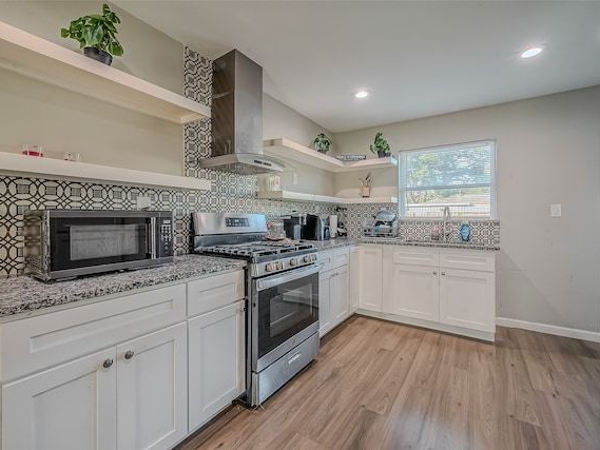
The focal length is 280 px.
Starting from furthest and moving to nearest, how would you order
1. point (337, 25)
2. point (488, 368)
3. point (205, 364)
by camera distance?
1. point (488, 368)
2. point (337, 25)
3. point (205, 364)

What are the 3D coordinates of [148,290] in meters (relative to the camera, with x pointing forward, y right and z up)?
(1.28, -0.68, -0.30)

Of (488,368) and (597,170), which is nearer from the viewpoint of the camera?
(488,368)

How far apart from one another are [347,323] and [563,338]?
2115 mm

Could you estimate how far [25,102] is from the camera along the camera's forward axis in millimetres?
1365

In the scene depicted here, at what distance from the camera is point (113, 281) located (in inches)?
47.0

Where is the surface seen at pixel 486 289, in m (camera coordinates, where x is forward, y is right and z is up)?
(2.68, 1.76, -0.61)

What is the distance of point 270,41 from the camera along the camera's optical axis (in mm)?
2029

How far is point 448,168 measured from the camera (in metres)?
3.41

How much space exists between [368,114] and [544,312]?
2.86 meters

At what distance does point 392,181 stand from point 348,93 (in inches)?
54.2

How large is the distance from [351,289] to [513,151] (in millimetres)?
2300

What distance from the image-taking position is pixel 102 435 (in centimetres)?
112

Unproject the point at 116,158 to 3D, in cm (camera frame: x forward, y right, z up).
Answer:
(170, -110, 40)

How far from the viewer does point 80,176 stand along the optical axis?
1.34 m

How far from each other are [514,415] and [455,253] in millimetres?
1428

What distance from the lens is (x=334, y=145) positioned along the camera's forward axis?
4161 mm

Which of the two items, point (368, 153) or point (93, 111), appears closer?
point (93, 111)

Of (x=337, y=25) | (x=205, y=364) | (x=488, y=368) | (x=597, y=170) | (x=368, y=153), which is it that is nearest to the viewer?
(x=205, y=364)

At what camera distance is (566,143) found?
2847mm

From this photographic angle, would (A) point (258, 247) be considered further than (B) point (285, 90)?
No

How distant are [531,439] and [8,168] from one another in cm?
281

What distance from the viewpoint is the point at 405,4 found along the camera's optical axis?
1.67 metres
